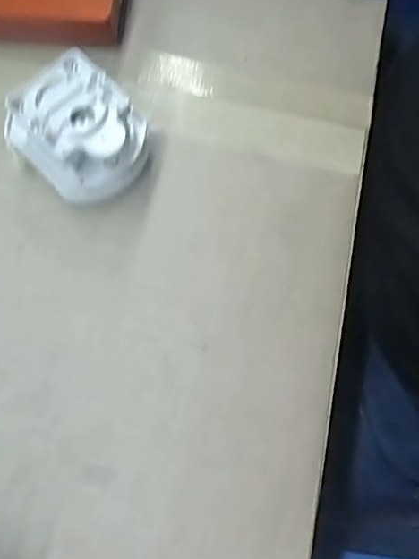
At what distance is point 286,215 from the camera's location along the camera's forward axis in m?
0.288

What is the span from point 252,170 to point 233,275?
0.063m

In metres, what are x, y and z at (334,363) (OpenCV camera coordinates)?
(0.061, 0.040, 0.263)

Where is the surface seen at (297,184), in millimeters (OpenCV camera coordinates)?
(49, -53, 295)

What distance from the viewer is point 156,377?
26.5 centimetres

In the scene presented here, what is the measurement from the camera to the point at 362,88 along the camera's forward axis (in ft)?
1.020

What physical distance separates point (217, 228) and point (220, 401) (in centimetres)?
8.8

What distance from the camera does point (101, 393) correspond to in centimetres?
26.5

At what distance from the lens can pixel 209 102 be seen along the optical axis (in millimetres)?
305

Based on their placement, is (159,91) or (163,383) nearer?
(163,383)

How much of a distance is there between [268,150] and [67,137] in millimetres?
112

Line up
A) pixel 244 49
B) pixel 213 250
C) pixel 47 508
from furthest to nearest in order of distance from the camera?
pixel 244 49 → pixel 213 250 → pixel 47 508

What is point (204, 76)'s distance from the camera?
12.23 inches

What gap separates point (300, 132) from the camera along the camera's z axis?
11.96 inches

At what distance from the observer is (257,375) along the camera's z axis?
0.862ft

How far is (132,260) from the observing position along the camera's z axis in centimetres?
28.0

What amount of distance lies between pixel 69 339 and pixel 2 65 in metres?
0.169

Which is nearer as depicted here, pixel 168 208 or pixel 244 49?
pixel 168 208

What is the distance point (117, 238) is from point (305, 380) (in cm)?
11.9

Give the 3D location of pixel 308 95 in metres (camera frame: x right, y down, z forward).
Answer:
(0.059, -0.110, 0.310)

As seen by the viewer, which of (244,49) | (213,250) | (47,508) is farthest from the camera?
(244,49)

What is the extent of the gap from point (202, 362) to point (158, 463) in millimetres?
49
